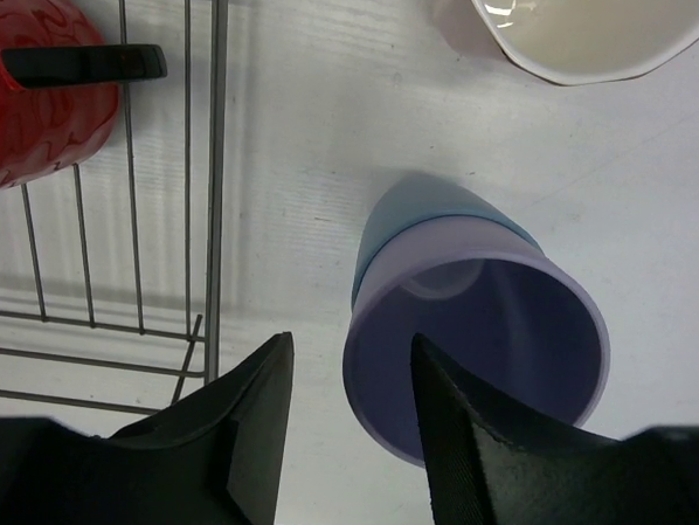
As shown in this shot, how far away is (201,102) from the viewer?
24.7 cm

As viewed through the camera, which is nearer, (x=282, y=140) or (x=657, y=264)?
(x=282, y=140)

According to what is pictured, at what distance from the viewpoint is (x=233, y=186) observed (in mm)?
266

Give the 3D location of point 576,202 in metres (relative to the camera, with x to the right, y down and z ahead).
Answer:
(0.134, -0.035, 0.269)

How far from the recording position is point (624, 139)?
0.832 feet

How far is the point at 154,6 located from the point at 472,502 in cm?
25.5

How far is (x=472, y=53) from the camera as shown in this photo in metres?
0.235

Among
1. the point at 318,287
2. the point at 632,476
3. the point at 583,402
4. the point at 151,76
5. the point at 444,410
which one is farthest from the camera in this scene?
the point at 318,287

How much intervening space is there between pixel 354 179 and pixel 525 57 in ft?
0.451

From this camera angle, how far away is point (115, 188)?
0.875 ft

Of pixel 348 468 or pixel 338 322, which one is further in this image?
pixel 348 468

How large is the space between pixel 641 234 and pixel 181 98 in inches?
10.97

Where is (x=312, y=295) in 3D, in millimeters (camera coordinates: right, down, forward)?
(-24, 21, 295)

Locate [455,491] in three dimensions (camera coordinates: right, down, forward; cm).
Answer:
(2.1, 4.5, 8.9)

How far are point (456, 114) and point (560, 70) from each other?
11.1cm

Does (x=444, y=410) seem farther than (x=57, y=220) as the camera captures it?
No

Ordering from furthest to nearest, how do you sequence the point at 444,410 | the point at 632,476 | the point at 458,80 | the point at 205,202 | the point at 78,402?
the point at 78,402 > the point at 205,202 > the point at 458,80 > the point at 444,410 > the point at 632,476

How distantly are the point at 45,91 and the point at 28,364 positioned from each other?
0.770ft

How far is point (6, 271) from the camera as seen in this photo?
29.0 cm

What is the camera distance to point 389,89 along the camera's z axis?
243 millimetres

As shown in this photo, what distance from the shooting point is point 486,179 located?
26.3 centimetres

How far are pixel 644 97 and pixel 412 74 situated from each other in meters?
0.127

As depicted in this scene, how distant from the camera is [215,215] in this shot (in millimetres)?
270
